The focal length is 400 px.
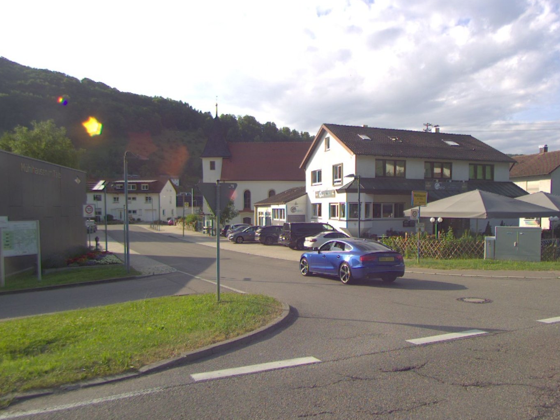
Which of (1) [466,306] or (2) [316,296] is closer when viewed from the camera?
(1) [466,306]

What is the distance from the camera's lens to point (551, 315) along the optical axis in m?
6.90

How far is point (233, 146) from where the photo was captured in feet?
224

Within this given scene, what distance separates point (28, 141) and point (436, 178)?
5062 cm

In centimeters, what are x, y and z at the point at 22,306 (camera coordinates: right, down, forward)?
(-691, 251, 1107)

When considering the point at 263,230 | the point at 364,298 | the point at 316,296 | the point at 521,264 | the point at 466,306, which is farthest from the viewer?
the point at 263,230

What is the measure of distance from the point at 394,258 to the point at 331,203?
24688 mm

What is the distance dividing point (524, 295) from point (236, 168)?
58.4 metres

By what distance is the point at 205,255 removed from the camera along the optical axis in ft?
80.6

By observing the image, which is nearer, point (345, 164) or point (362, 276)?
point (362, 276)

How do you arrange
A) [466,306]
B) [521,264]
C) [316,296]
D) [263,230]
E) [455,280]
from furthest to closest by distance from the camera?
[263,230], [521,264], [455,280], [316,296], [466,306]

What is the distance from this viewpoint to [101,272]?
52.9ft

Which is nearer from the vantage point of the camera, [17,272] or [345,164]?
[17,272]

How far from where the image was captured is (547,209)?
71.5 ft

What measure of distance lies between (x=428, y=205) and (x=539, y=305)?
1632cm

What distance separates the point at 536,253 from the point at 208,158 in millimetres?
55881

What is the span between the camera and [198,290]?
1015 centimetres

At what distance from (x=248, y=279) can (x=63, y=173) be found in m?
19.9

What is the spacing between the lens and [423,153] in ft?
109

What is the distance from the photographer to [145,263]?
63.8 ft

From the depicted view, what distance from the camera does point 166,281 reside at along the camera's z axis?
13.8 m

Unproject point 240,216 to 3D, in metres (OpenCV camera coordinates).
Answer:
(-6.29, 1.09, 64.63)

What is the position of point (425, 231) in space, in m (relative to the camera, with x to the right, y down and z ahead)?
(9.64, 1.36, 26.42)
